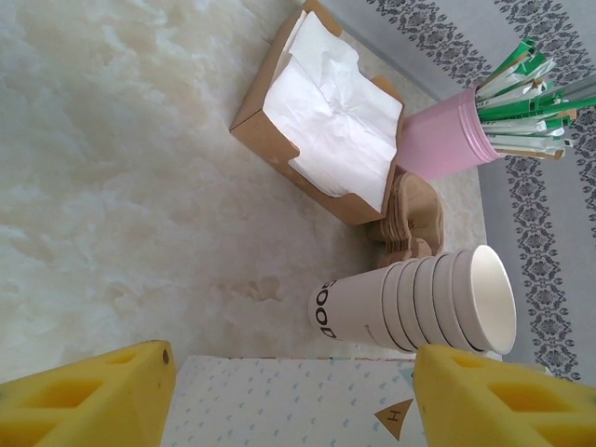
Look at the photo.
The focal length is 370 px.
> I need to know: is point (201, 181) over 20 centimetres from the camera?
Yes
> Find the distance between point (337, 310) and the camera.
37.6 centimetres
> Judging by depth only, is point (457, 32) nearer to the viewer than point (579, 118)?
Yes
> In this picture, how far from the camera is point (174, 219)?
33.6 centimetres
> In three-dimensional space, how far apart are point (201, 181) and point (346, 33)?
39.7 centimetres
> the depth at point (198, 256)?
34.4 centimetres
